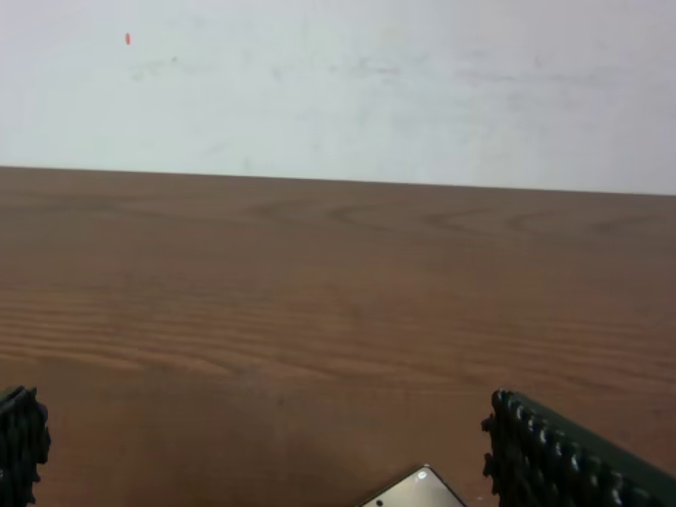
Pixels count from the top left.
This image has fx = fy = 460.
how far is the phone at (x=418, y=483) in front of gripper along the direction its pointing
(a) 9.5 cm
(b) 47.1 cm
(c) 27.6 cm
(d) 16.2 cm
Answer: (a)
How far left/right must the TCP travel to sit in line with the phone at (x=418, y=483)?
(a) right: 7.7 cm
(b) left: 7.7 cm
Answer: (a)
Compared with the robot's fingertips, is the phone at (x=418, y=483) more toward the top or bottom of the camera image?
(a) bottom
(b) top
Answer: (a)
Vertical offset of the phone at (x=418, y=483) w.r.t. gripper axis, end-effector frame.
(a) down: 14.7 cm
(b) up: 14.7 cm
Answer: (a)
